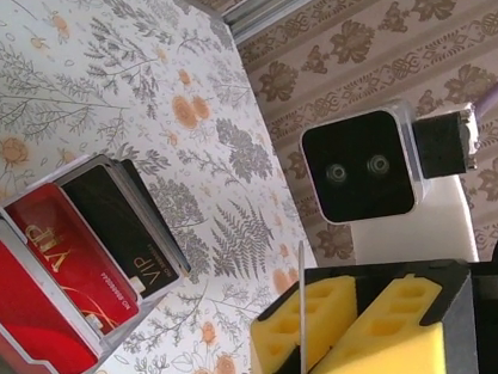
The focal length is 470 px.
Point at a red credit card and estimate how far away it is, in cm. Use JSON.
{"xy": [62, 240], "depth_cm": 26.0}
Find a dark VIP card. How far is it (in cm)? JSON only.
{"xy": [93, 191], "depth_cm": 27.2}
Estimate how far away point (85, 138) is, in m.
0.379
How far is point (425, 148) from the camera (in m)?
0.172
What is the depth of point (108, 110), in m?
0.414
